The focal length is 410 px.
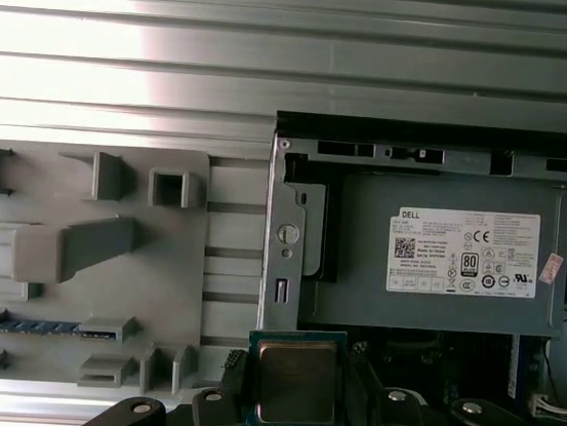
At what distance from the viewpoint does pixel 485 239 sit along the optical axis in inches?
8.18

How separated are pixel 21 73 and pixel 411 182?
1.130ft

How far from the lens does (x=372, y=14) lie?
1.175 feet

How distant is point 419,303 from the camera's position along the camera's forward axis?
207mm

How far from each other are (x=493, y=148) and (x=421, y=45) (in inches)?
8.08

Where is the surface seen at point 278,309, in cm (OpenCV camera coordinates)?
(-0.2, 4.5, 19.0)

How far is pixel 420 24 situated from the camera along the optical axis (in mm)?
360

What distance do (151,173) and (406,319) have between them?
21.0 centimetres

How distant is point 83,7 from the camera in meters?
0.347

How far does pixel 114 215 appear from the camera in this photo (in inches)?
13.63

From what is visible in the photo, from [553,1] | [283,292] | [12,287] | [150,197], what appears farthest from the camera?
[553,1]

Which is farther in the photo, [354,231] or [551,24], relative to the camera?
[551,24]

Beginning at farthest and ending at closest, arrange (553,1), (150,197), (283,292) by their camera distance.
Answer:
(553,1)
(150,197)
(283,292)

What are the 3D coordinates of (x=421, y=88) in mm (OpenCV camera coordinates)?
(123, -111, 362)

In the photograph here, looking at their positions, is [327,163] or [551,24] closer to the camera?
[327,163]

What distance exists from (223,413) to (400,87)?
328 mm

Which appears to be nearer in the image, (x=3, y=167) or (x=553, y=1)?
(x=3, y=167)

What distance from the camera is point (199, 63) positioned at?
0.353 metres

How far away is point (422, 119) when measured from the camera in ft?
1.191

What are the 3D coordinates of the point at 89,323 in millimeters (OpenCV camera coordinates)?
(-160, 91, 330)

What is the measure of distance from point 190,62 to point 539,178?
0.927ft

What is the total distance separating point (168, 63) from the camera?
13.86 inches

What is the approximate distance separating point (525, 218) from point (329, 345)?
0.128 meters
